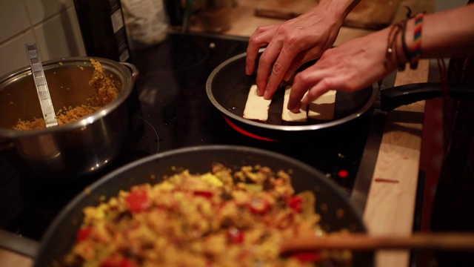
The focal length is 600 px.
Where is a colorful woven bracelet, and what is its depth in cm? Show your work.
Location: (416, 42)
Opposite edges: (413, 69), (420, 13)
Apparent size = sqrt((420 - 413)^2 + (69 - 13)^2) = 56 px
Physical size ≈ 6.9 cm
Distance = focal length * physical size / apparent size = 600 * 6.9 / 56 = 73.9 cm
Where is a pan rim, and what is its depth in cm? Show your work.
Location: (283, 127)
Opposite edges: (206, 93), (363, 113)
Apparent size = sqrt((363 - 206)^2 + (113 - 93)^2) = 158 px
Physical size ≈ 22.1 cm
Distance = focal length * physical size / apparent size = 600 * 22.1 / 158 = 83.9 cm
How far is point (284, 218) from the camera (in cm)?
67.6
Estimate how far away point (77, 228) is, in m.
0.665
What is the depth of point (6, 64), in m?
0.888
